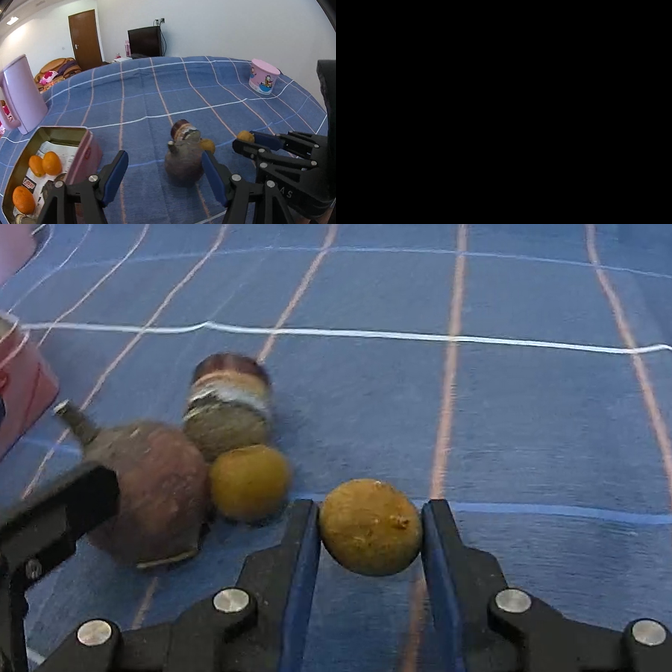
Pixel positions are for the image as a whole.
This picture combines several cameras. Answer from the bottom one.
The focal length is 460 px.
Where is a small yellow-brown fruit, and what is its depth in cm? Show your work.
Position in the image: (371, 527)
Edge pixels: (320, 527), (421, 527)
Span in pixels = 421 − 320 = 101 px
Real span ≈ 2.5 cm
Depth = focal length × real span / span in pixels = 460 × 2.5 / 101 = 11.4 cm
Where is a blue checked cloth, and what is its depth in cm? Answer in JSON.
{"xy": [548, 299], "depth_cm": 23.2}
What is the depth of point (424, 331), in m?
0.219
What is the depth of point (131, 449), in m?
0.126
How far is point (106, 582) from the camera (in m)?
0.136
